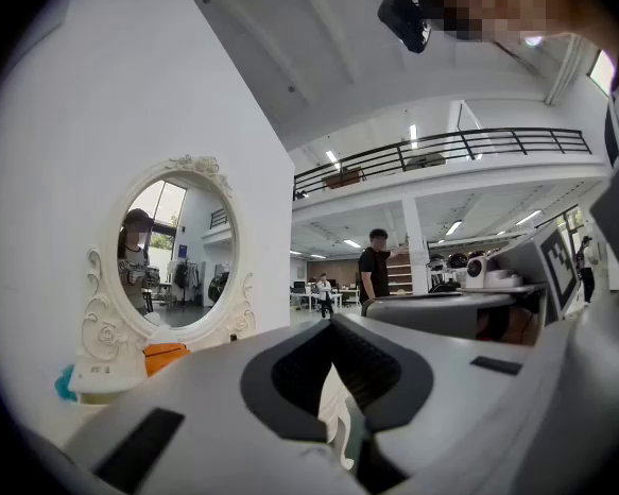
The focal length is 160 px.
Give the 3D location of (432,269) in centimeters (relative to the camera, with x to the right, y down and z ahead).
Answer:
(180.1, 34.1, 196.3)

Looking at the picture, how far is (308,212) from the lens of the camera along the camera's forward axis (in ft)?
10.750

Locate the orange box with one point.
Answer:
[162, 354]

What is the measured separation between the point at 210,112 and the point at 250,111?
322 mm

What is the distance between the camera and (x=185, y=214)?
540 mm

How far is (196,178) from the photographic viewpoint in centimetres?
53.7

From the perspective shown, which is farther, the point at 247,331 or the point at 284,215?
the point at 284,215

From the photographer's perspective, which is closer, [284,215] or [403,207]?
[284,215]

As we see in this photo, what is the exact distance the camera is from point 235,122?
0.689 metres

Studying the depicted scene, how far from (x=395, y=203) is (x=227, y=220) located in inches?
103.22

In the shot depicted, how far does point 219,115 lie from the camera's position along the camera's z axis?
59.9 centimetres

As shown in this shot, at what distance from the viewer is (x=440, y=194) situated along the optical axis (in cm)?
202.5

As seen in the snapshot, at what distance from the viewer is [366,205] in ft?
8.583

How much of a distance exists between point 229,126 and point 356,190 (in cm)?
240.7

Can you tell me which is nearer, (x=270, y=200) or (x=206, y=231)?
(x=206, y=231)

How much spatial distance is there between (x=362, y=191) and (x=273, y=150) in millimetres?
2058

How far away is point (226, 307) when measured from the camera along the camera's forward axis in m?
0.604

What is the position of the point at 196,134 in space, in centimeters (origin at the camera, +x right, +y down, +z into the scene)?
(-48.9, -47.2, 51.7)
